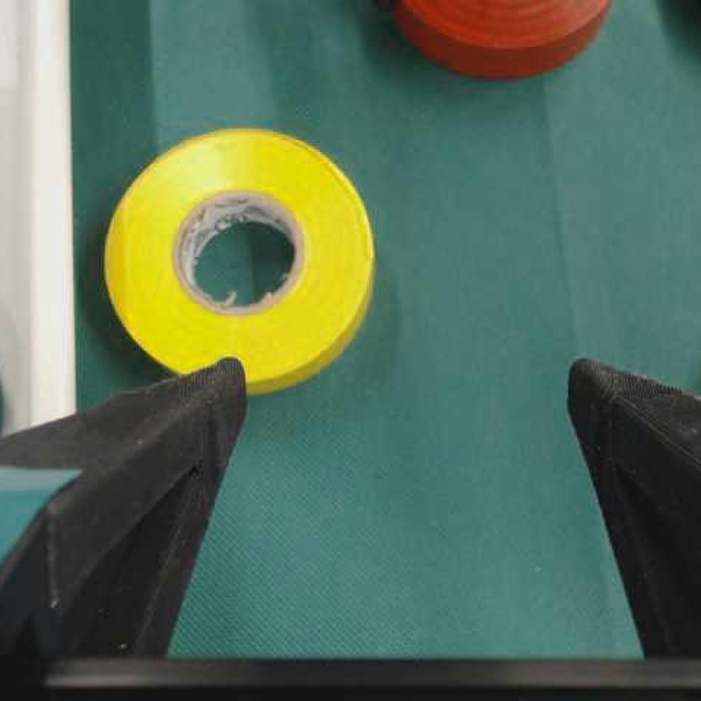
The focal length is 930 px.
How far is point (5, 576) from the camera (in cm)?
8.9
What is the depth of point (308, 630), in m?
0.247
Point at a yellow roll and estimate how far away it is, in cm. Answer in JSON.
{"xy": [225, 175], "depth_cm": 26.0}
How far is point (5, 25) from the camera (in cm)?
28.9
